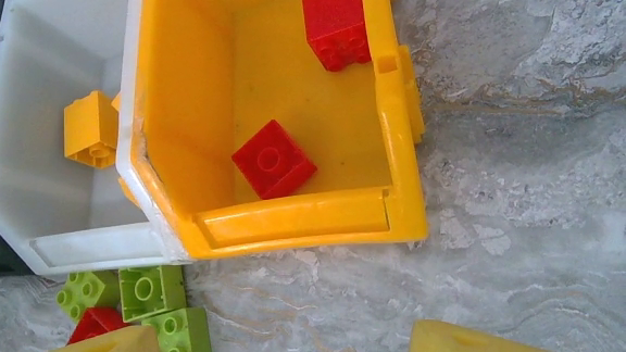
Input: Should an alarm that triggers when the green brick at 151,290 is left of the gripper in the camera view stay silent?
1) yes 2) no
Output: 2)
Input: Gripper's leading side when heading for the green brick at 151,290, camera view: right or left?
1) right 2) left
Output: 2)
